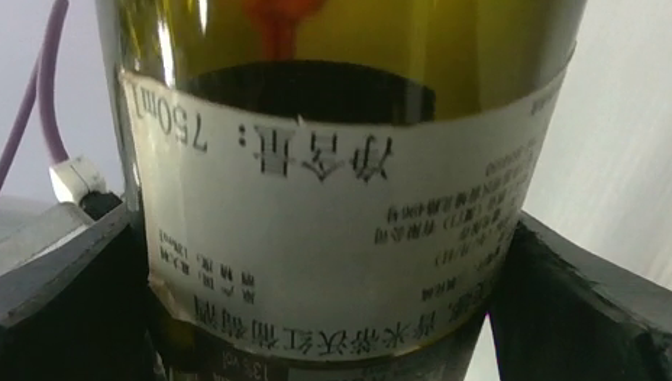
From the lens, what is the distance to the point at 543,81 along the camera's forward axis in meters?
0.083

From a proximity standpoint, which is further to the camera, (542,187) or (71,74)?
(71,74)

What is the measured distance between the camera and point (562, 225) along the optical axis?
0.288 meters

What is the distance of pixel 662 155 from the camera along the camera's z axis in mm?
244

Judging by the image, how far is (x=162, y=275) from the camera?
0.100 m

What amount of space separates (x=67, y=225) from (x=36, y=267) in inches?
4.84

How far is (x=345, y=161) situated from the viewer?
0.251ft

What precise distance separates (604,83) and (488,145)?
0.739 ft

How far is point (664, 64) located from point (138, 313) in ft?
0.766

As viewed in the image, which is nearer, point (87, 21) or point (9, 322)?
point (9, 322)

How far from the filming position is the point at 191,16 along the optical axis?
71 mm

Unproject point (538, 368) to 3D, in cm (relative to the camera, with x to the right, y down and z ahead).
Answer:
(2.7, 2.3, 8.5)

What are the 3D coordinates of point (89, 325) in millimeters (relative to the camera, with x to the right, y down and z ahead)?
(-30, 16, 77)

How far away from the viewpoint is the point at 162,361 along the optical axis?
0.111 m

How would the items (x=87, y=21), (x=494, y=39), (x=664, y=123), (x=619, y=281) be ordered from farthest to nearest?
(x=87, y=21) → (x=664, y=123) → (x=619, y=281) → (x=494, y=39)

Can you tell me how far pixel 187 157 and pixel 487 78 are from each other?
3.9 centimetres

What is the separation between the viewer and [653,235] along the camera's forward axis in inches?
9.50

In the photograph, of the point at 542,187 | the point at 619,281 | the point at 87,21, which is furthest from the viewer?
the point at 87,21

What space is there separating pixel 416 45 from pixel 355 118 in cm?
1.1

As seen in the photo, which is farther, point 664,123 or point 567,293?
point 664,123

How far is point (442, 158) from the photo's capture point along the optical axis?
0.079 m

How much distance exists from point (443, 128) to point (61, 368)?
51mm

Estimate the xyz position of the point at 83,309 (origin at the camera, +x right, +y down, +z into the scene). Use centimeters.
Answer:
(-3.3, 1.5, 8.3)
